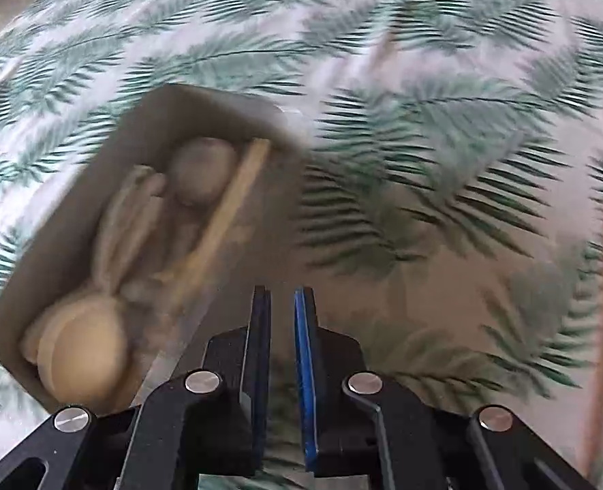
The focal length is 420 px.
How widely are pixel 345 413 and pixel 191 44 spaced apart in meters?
0.38

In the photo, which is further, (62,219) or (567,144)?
(567,144)

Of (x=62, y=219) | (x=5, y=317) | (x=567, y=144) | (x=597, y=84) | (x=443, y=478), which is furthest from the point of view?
(x=597, y=84)

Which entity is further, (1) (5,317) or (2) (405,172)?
(2) (405,172)

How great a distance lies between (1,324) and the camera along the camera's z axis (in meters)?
0.20

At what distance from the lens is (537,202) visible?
0.24 m

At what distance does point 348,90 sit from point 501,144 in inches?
4.83

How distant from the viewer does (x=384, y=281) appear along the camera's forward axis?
23.4cm

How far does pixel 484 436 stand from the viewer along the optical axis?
6.9 cm

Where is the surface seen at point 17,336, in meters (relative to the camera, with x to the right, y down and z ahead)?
(-0.169, 0.060, 0.208)

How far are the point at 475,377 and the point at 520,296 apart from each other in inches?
2.14

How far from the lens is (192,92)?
0.838 ft

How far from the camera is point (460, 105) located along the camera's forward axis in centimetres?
28.6

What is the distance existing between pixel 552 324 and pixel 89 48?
50.7 cm

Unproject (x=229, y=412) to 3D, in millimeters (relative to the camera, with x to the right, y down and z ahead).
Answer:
(-14, 34, 80)

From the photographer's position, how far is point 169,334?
23.0 centimetres

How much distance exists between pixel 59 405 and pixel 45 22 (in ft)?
1.83

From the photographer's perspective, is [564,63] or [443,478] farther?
[564,63]

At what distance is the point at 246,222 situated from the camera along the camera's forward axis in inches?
10.24

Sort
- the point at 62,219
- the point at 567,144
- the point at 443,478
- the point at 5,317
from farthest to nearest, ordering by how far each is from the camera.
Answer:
the point at 567,144 > the point at 62,219 > the point at 5,317 > the point at 443,478

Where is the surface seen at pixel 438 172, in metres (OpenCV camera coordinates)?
(0.090, -0.046, 0.262)

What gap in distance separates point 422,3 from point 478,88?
13.5 centimetres

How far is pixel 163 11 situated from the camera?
16.07 inches
